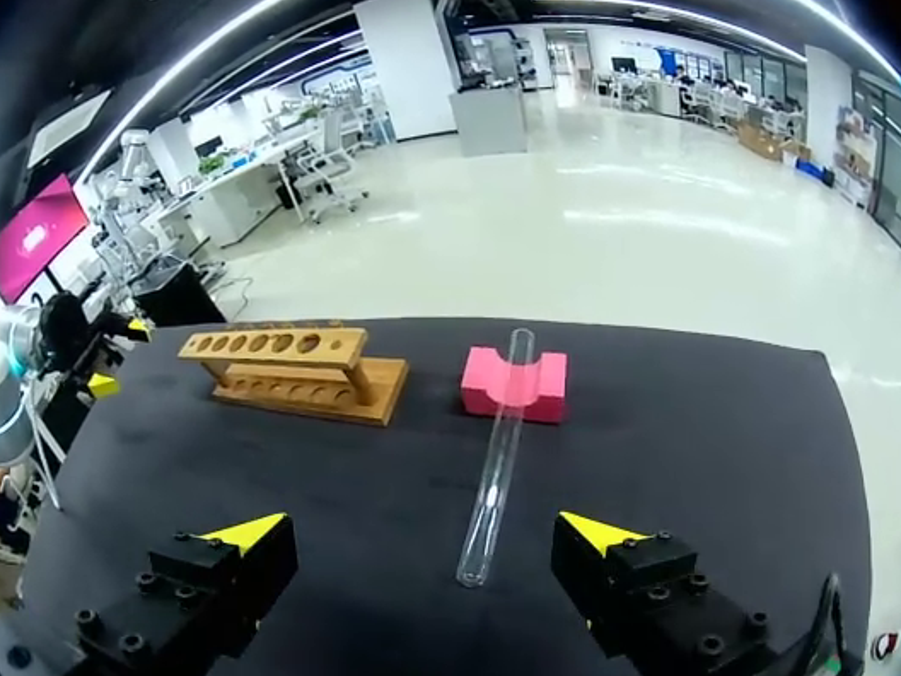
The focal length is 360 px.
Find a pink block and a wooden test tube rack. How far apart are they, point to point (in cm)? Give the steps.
Pink block: at (536, 388), depth ≈ 26.4 cm
Wooden test tube rack: at (362, 383), depth ≈ 29.6 cm
Gap in the image plane ≈ 13.6 cm
Depth gap = 29.6 - 26.4 = 3.2 cm
Distance = sqrt(gap in the image plane^2 + depth gap^2) = sqrt(13.6^2 + 3.2^2) = 14.0 cm
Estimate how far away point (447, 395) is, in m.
0.318
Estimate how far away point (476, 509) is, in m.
0.248
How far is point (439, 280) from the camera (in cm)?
185.0
